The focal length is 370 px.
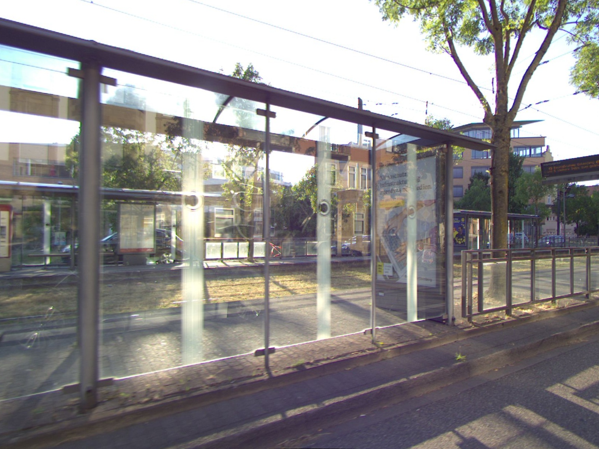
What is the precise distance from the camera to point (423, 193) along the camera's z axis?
507cm

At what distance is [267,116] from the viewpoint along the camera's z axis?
11.3 feet

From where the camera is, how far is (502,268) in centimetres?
629

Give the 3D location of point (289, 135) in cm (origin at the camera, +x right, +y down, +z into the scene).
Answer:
(-13, -120, 521)

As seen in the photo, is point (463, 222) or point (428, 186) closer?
point (428, 186)

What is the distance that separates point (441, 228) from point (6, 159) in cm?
6321

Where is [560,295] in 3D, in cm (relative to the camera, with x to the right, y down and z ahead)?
(499, 131, 680)

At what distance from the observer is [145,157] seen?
24.0 metres

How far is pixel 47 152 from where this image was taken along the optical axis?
53.2m

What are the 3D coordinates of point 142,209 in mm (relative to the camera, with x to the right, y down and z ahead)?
(-5932, -537, 14239)

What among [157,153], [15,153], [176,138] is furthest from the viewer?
[15,153]

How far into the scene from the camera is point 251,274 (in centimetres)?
1200

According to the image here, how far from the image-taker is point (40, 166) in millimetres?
55744

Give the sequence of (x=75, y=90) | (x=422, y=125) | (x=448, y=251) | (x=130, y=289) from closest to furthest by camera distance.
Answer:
1. (x=75, y=90)
2. (x=422, y=125)
3. (x=448, y=251)
4. (x=130, y=289)

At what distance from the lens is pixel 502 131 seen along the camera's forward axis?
6.36 metres

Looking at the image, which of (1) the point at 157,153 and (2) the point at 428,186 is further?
(1) the point at 157,153

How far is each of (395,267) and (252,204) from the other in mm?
11091

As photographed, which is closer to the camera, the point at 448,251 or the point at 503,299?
the point at 448,251

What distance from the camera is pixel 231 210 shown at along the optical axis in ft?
144

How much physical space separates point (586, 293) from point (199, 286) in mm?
8711

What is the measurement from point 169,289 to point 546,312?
805cm

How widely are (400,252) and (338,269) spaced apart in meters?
8.50

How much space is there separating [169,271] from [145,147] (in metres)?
12.2
